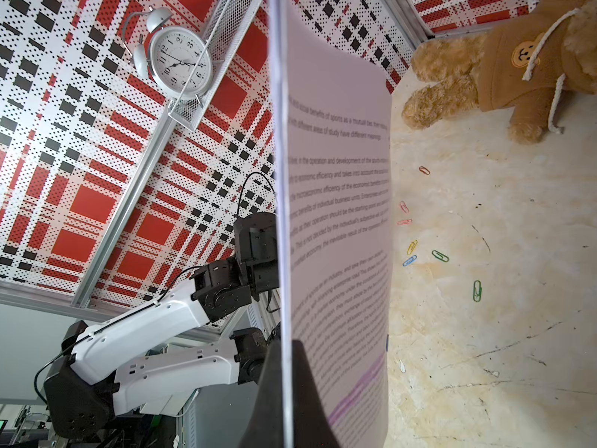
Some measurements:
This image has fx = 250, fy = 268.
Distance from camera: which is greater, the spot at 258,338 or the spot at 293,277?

the spot at 258,338

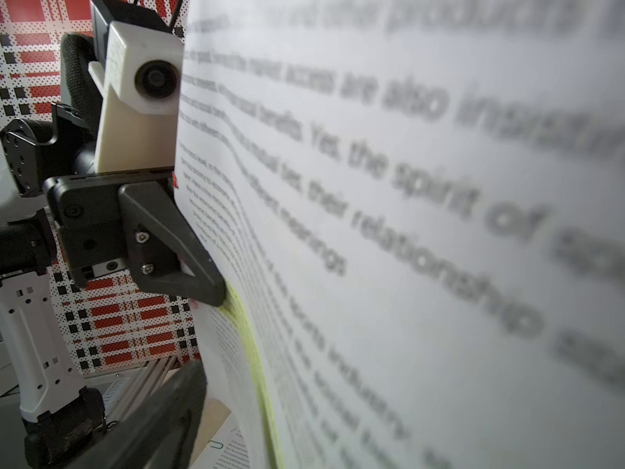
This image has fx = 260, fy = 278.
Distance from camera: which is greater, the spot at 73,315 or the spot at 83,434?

the spot at 73,315

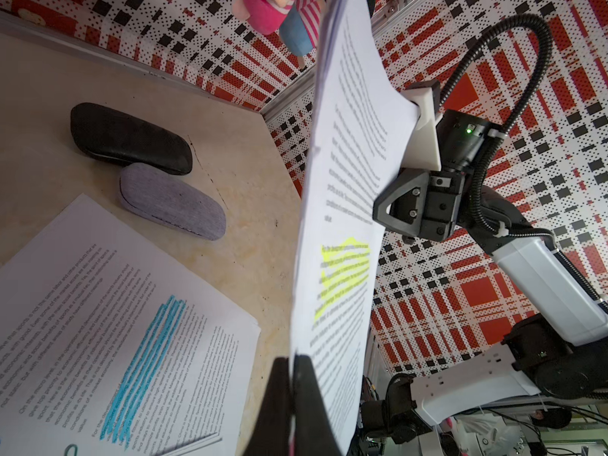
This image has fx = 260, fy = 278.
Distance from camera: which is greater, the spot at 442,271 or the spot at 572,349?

the spot at 442,271

